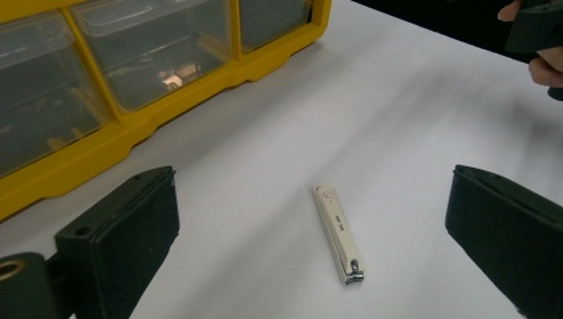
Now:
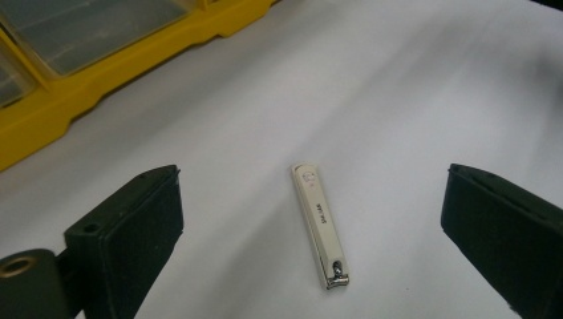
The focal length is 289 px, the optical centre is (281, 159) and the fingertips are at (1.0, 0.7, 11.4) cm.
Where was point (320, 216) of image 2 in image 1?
[339, 225]
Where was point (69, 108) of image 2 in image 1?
[133, 136]
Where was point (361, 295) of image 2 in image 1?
[375, 290]
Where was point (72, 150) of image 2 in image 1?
[132, 170]
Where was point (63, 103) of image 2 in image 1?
[130, 132]
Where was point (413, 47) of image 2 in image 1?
[409, 92]
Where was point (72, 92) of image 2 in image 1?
[137, 124]
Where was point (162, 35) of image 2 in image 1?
[205, 80]
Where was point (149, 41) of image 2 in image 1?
[195, 85]
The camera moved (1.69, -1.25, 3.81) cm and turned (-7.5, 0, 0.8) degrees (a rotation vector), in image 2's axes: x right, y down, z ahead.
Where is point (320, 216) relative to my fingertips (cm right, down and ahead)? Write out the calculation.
Match in image 1: (339, 225)
Lens distortion: small
With the camera's turn undone = (339, 225) rotated by (7.5, 0, -0.8) degrees = (338, 185)
Parallax in y = 185 − 216 = -31 px
Pixels from centre = 185 − 159 = 26 px
Depth = (focal length × move down − pixels from centre × move ahead) ÷ parallax = (289 × (-1.25) − 26 × 3.81) ÷ (-31) = (-361.25 − 99.06) ÷ (-31) = -460.31 ÷ (-31) = 14.8 cm
Right of the camera = (x − centre x) × depth ÷ focal length = (320 − 281) × 14.8 ÷ 289 = 2.0 cm
Down from the camera = (y − centre y) × depth ÷ focal length = (216 − 159) × 14.8 ÷ 289 = 2.9 cm
From the fingertips = (right, down, depth) − fingertips = (2.0, 2.9, 14.8) − (1.0, 0.7, 11.4) = (1.0, 2.2, 3.4) cm
Between the fingers? no
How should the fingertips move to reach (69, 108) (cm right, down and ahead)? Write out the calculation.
Match in image 1: (133, 136)
Lens distortion: small
With the camera's turn undone = (133, 136) rotated by (7.5, 0, -0.8) degrees = (130, 99)
Parallax in x = 130 − 69 = 61 px
Pixels from centre = 130 − 281 = -151 px
Depth = (focal length × move right − pixels from centre × move ahead) ÷ parallax = (289 × 1.69 − (-151) × 3.81) ÷ 61 = (488.41 − (-575.31)) ÷ 61 = 1063.72 ÷ 61 = 17.4 cm
Right of the camera = (x − centre x) × depth ÷ focal length = (69 − 281) × 17.4 ÷ 289 = -12.8 cm
Down from the camera = (y − centre y) × depth ÷ focal length = (108 − 159) × 17.4 ÷ 289 = -3.1 cm
From the fingertips = (right, down, depth) − fingertips = (-12.8, -3.1, 17.4) − (1.0, 0.7, 11.4) = (-13.8, -3.8, 6.0) cm
Between the fingers? no
